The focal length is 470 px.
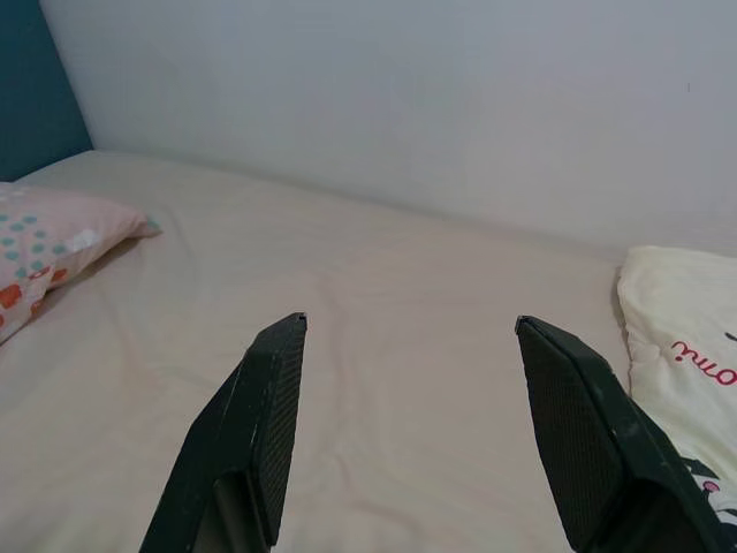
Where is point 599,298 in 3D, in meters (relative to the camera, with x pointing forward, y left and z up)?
(0.662, -0.326, -0.038)

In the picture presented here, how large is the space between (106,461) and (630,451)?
1.724 feet

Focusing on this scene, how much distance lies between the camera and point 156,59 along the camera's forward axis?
0.91 m

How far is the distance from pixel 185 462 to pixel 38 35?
1.20 meters

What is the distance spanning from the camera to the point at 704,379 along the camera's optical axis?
1.577 feet

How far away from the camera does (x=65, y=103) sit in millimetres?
1026

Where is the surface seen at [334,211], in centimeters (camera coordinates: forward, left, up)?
(85.4, 6.2, 10.9)

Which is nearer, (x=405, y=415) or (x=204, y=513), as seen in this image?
(x=204, y=513)

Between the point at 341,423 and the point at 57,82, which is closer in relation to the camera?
the point at 341,423

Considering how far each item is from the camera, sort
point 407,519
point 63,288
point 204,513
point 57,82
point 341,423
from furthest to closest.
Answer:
point 57,82, point 63,288, point 341,423, point 407,519, point 204,513

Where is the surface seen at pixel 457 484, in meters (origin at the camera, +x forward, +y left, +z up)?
(0.446, -0.085, -0.202)

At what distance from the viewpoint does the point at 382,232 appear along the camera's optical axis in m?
0.81

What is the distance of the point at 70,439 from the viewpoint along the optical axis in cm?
48.8

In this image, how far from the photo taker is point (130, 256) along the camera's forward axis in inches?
29.46

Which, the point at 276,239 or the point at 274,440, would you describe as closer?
the point at 274,440

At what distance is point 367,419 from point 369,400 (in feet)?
0.09

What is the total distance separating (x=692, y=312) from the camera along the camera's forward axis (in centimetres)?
56.7

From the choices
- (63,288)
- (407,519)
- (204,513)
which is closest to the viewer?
(204,513)

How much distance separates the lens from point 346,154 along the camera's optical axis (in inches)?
33.97

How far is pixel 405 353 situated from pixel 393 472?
16.0cm

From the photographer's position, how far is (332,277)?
28.21 inches

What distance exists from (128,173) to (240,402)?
1.03 meters
